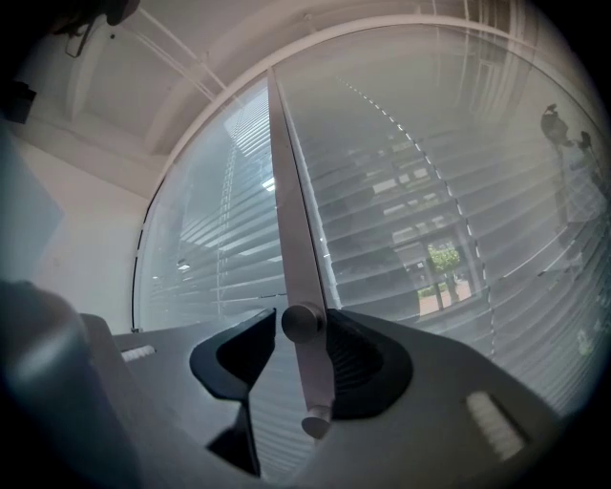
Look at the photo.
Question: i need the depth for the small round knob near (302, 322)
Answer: 9.8 centimetres

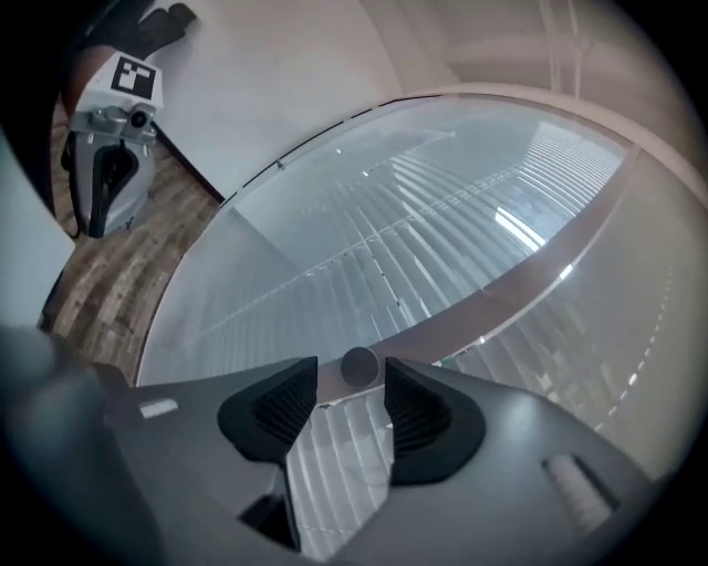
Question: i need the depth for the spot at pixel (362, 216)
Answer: 27.8 centimetres

